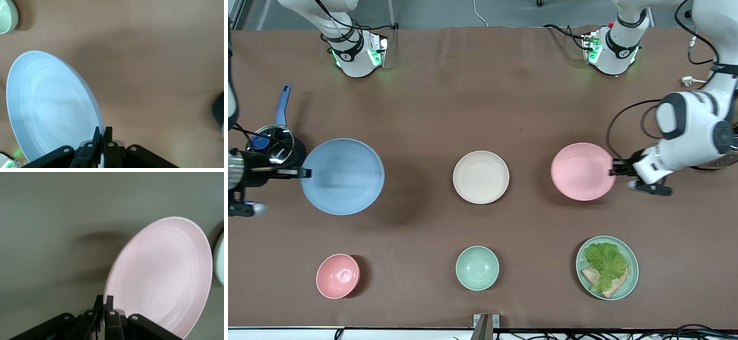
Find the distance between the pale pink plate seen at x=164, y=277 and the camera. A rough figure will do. The z-distance from the camera to the pale pink plate seen at x=164, y=277 is 208 mm.
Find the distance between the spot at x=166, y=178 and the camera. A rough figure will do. The z-distance from the camera to the spot at x=166, y=178 is 273 mm.
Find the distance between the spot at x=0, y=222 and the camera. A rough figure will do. The z-distance from the camera to the spot at x=0, y=222 is 203 mm.
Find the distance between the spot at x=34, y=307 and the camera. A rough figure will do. The z-distance from the camera to the spot at x=34, y=307 is 240 mm.
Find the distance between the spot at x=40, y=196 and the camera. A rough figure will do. The z-distance from the camera to the spot at x=40, y=196 is 213 mm.
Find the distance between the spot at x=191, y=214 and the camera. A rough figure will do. The z-distance from the camera to the spot at x=191, y=214 is 309 mm.
